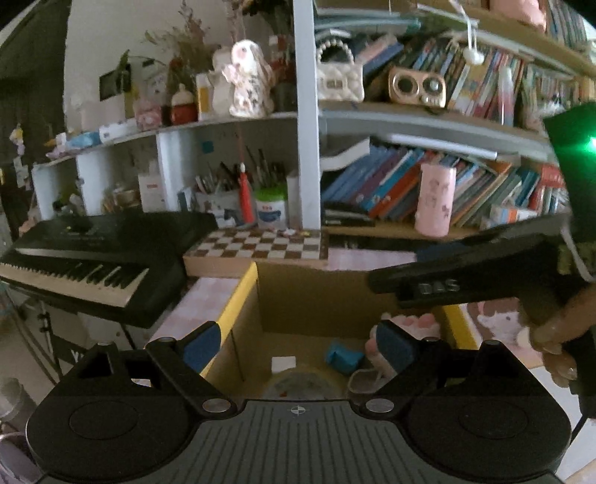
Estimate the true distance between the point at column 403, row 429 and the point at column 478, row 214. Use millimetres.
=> 730 mm
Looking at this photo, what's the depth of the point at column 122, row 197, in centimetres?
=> 80.0 cm
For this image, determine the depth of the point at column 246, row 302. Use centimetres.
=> 30.2 cm
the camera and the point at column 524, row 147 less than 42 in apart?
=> yes
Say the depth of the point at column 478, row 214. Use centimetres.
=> 61.2 cm
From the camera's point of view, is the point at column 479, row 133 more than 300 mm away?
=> yes
